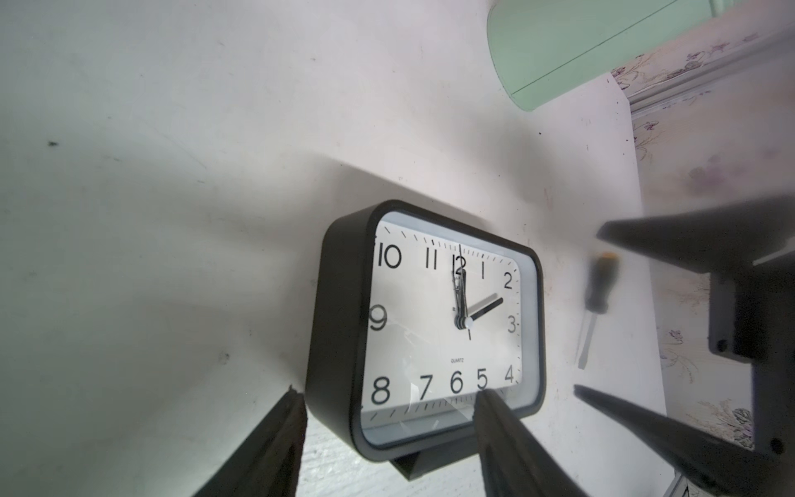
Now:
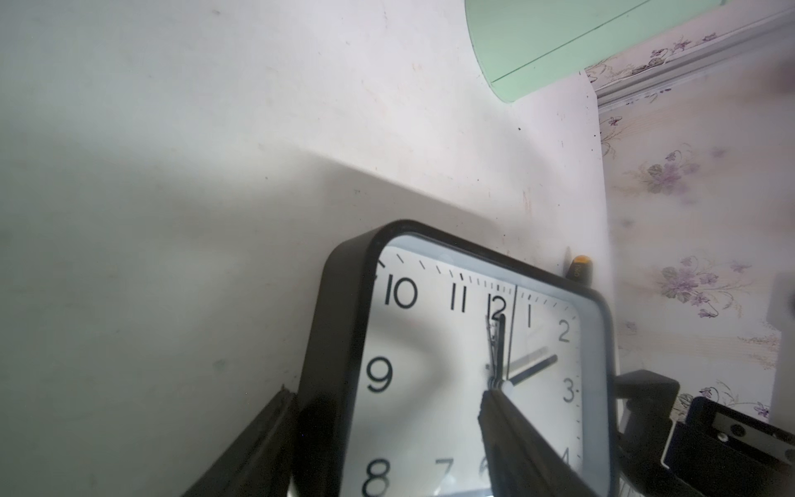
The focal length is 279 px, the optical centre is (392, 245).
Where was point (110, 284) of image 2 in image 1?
[257, 224]
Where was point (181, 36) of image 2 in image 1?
[293, 75]
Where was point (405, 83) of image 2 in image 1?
[436, 97]
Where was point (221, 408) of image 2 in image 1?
[312, 315]
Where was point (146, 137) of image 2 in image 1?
[275, 137]
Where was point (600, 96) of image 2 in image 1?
[634, 102]
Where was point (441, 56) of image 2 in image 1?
[466, 75]
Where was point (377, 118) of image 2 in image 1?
[414, 125]
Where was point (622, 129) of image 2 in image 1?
[658, 133]
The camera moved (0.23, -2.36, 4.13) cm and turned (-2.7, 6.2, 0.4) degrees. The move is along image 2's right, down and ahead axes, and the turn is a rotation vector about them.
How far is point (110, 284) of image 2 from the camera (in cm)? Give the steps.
Match in image 1: (257, 224)
Lens distortion: small
Corrected for the turn = (257, 224) rotated by (2.7, -6.2, -0.4) degrees = (217, 210)
Parallax in x = 217 - 110 = 107 px
Pixels from centre = 217 - 392 = -175 px
Depth = (focal length · move right - pixels from centre · move ahead) / parallax = (279 · 0.23 - (-175) · 4.13) / 107 = (64.17 - (-722.75)) / 107 = 786.92 / 107 = 7.4 cm
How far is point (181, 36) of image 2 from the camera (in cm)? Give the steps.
Match in image 1: (293, 75)
Lens distortion: small, but non-square pixels can throw off triangulation
Depth by eye ≈ 8.8 cm
